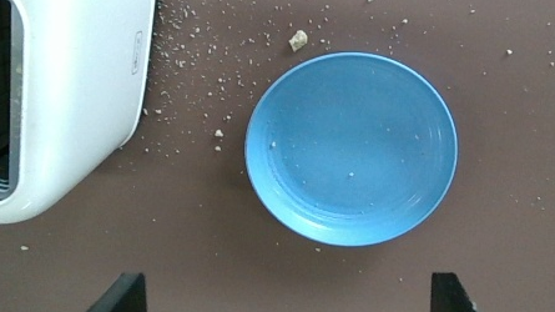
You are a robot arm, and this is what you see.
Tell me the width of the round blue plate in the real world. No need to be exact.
0.20 m.
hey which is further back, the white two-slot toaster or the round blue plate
The round blue plate.
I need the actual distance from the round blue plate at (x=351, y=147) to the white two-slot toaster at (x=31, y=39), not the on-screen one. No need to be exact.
0.28 m.
